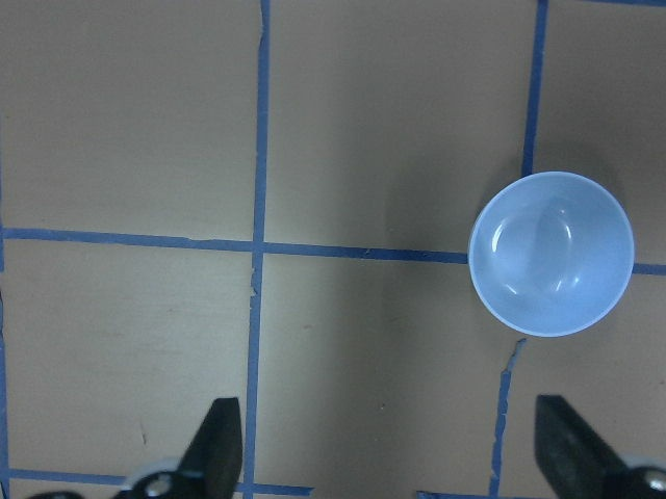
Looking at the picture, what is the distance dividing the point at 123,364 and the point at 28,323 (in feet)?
0.317

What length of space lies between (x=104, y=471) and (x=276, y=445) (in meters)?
0.173

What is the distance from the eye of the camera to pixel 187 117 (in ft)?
1.425

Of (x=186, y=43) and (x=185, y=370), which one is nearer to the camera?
(x=186, y=43)

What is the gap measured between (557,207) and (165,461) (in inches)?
17.40

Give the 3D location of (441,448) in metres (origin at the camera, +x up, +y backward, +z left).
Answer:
(-0.197, -0.478, -0.099)

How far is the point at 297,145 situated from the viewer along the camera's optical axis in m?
0.438

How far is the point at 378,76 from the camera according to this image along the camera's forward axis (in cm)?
42.8

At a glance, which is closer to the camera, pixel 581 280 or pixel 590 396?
pixel 581 280

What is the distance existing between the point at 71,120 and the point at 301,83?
0.209 meters

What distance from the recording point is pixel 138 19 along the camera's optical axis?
42.1 centimetres

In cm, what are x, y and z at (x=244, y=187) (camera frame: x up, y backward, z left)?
(5.5, -44.3, 8.9)

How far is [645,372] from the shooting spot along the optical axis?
469mm

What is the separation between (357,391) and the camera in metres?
0.470

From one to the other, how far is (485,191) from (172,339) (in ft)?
1.060

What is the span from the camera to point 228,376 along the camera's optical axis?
0.467 metres

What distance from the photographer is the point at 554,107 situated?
432mm

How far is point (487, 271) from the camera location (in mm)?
436

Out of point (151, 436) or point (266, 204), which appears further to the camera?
point (151, 436)

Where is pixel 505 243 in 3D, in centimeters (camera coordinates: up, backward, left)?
(0.4, -44.4, -14.9)

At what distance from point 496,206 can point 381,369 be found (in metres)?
0.186
